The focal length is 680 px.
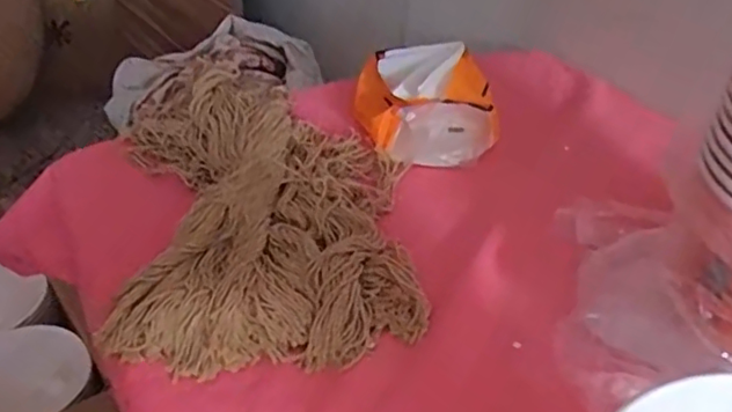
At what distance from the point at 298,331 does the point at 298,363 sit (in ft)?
0.069

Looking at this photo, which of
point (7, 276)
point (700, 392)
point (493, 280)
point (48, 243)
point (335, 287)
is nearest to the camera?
point (700, 392)

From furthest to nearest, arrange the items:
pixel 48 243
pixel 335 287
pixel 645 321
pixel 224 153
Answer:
pixel 48 243 > pixel 224 153 > pixel 335 287 > pixel 645 321

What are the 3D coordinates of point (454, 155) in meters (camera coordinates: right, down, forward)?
(0.083, -0.047, 0.633)

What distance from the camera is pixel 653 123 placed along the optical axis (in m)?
0.751

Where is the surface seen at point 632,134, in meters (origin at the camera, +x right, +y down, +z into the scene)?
(0.285, -0.076, 0.725)

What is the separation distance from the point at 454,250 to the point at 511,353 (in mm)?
103

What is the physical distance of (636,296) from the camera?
0.430m

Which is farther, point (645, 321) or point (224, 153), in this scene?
point (224, 153)

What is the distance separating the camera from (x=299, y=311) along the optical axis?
0.453 m

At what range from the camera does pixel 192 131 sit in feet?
2.005

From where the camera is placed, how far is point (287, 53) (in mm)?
1204

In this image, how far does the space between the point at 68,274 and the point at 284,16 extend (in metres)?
1.078

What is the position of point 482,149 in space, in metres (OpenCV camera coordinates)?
(0.109, -0.052, 0.634)

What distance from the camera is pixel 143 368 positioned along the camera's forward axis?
436 millimetres

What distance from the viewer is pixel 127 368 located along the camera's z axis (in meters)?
0.439

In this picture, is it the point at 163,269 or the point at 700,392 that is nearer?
the point at 700,392

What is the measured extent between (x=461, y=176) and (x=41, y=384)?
60.6cm

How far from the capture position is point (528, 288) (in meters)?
0.503

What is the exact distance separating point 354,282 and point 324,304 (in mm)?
25

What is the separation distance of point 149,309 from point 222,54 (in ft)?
2.765

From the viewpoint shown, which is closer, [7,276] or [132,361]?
[132,361]

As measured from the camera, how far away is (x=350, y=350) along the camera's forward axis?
0.447m
